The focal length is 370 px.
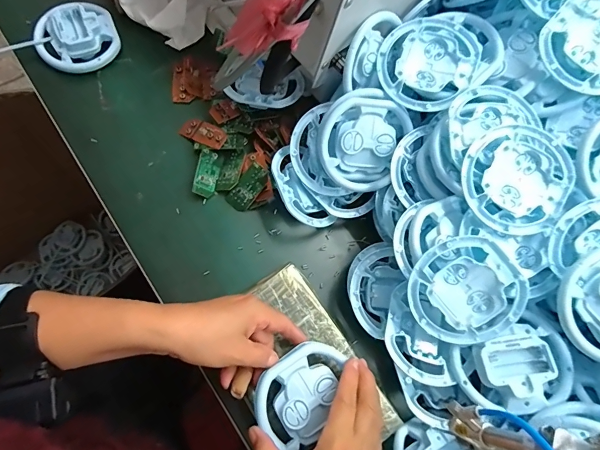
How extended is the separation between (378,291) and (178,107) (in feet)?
1.116

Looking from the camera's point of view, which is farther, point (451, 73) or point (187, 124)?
point (187, 124)

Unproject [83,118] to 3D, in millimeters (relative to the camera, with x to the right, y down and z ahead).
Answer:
(-270, -132, 446)

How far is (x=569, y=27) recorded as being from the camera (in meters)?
0.388

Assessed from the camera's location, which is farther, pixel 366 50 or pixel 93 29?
pixel 93 29

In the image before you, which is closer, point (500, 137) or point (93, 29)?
point (500, 137)

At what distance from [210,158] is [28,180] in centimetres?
62.8

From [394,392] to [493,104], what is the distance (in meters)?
0.327

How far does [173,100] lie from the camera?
1.567ft

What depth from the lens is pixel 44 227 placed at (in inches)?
38.06

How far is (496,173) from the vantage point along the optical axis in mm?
371

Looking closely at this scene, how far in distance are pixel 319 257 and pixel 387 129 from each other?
166 mm

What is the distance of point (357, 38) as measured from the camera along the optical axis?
38.4 cm

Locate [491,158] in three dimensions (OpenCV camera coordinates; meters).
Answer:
(0.186, -0.065, 0.377)

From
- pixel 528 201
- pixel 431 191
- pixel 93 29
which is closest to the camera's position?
pixel 528 201

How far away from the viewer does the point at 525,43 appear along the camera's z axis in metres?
0.408

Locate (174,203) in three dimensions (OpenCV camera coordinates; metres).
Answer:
(-0.149, -0.026, 0.432)

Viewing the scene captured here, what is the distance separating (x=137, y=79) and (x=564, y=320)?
1.780 ft

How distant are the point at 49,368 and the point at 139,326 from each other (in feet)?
0.275

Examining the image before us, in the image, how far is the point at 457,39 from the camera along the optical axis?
0.410 metres

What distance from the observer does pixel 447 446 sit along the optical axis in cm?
38.5

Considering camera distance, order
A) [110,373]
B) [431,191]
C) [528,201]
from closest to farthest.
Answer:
1. [528,201]
2. [431,191]
3. [110,373]

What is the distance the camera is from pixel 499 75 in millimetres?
415
